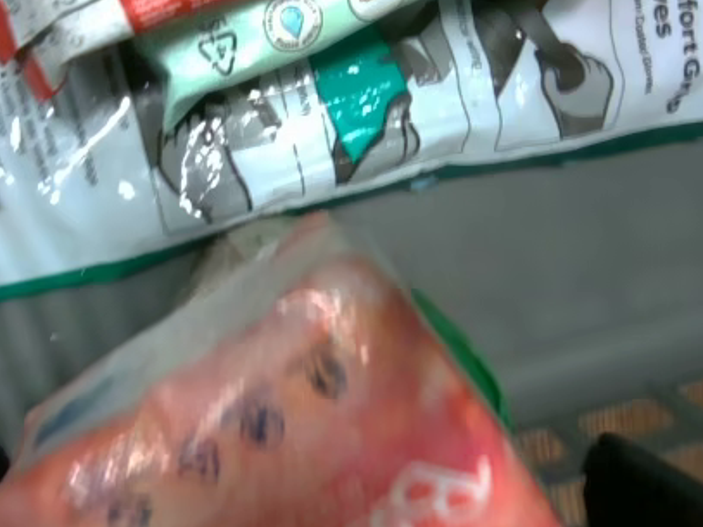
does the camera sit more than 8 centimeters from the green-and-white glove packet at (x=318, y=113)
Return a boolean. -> true
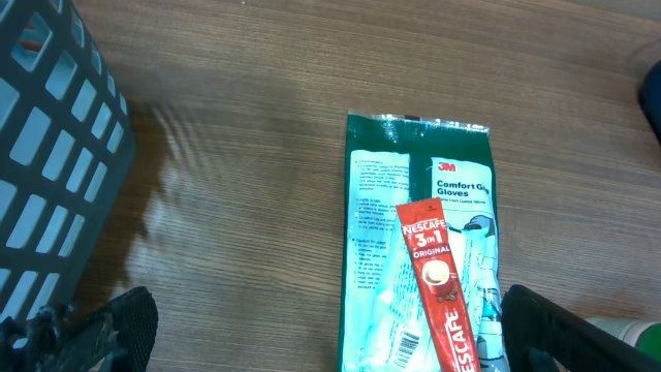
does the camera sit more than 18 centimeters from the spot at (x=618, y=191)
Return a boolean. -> true
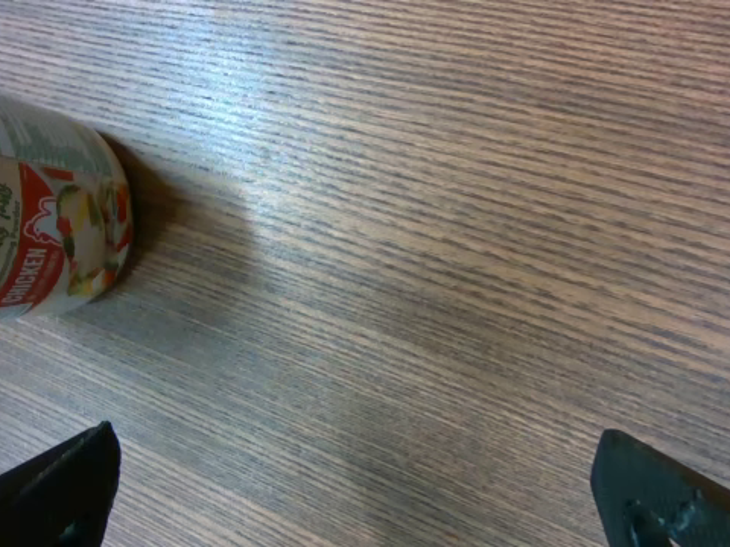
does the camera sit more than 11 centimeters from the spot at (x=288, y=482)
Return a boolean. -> true
